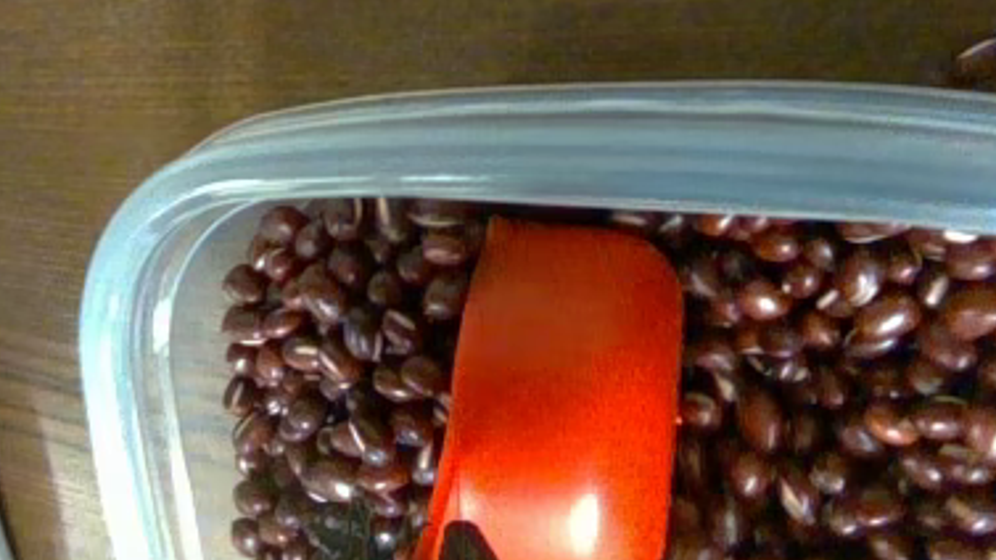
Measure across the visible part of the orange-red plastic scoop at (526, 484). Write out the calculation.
True span ~ 3.0 cm
Opposite edges: (443, 466), (667, 516)
Span in the image = sqrt((667 - 443)**2 + (516 - 466)**2) = 230 px
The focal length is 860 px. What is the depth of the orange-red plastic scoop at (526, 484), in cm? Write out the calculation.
Distance from the camera = focal length * true span / span in the image = 860 * 3.0 / 230 = 11.2 cm
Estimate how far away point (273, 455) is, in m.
0.147
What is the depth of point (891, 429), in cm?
10.7
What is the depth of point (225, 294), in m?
0.140
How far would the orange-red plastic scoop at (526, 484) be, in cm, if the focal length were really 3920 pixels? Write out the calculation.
Distance from the camera = focal length * true span / span in the image = 3920 * 3.0 / 230 = 51.1 cm
